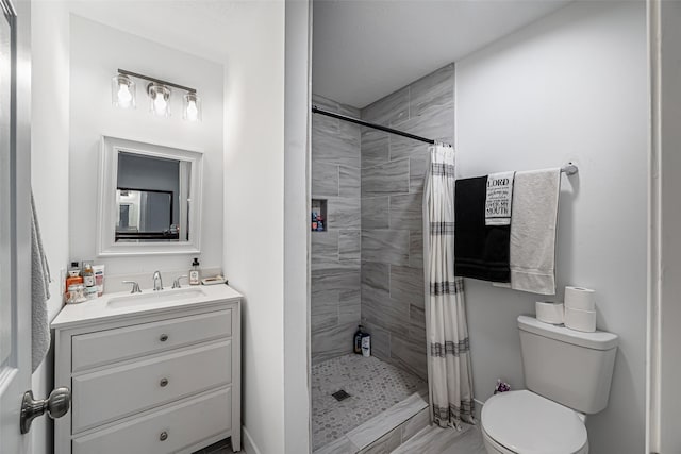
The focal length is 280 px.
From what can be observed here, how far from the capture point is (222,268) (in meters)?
2.12

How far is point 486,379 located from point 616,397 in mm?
646

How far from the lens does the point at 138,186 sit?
1.87 meters

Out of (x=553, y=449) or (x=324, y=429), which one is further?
(x=324, y=429)

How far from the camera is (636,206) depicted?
4.20 feet

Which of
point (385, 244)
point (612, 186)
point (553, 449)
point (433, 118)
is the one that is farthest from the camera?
point (385, 244)

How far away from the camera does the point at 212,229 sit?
82.7 inches

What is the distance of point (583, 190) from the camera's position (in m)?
1.43

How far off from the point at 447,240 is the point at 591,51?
3.98 feet

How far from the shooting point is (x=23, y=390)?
1.76 feet

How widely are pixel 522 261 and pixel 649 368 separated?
4.26 ft

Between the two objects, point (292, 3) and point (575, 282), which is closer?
point (292, 3)

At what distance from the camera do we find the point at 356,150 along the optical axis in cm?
274

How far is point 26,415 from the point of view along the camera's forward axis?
0.53m

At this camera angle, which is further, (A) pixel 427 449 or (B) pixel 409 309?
(B) pixel 409 309

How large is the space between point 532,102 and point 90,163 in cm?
267

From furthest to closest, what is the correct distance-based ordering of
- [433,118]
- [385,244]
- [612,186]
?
[385,244] → [433,118] → [612,186]

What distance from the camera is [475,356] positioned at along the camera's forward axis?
190 centimetres

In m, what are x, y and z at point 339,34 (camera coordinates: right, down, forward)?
(0.00, -1.20, 1.74)

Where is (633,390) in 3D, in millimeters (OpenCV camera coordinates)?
(1353, 756, 1285)

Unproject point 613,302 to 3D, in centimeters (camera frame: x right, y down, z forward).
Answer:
(131, 36, 134)

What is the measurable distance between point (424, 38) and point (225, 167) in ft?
5.31

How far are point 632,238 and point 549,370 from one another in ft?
2.44
